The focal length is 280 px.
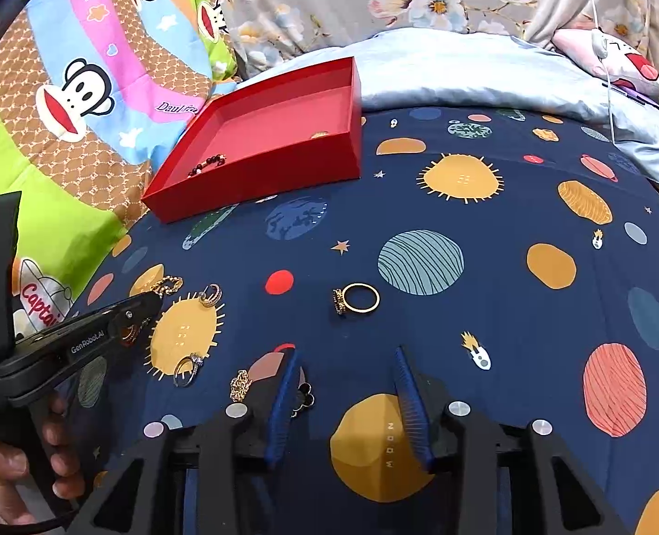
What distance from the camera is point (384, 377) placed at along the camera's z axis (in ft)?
0.390

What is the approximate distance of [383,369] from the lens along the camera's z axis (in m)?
0.122

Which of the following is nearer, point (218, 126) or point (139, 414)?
point (139, 414)

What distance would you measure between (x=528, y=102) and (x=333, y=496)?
1.544 ft

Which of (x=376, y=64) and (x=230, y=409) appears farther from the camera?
(x=376, y=64)

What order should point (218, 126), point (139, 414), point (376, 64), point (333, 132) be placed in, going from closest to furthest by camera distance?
point (139, 414) < point (333, 132) < point (218, 126) < point (376, 64)

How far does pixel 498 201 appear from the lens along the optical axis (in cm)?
17.4

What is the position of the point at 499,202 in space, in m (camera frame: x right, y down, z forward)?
(0.119, -0.048, 0.174)

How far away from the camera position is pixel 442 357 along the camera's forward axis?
0.383 ft

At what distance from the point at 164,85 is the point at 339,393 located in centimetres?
78.2

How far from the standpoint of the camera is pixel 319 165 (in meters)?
0.228

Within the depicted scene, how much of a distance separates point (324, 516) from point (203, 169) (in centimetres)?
39.0

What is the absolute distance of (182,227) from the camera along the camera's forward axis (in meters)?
0.276

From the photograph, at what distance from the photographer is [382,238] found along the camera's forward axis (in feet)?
0.585

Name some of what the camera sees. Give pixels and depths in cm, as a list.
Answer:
- bedspread [507,298]: 12.5 cm

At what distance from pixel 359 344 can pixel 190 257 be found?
17.3 cm

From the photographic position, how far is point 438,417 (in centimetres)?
7.0

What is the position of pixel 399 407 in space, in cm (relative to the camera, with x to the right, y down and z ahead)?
(2.9, 5.9, 10.7)
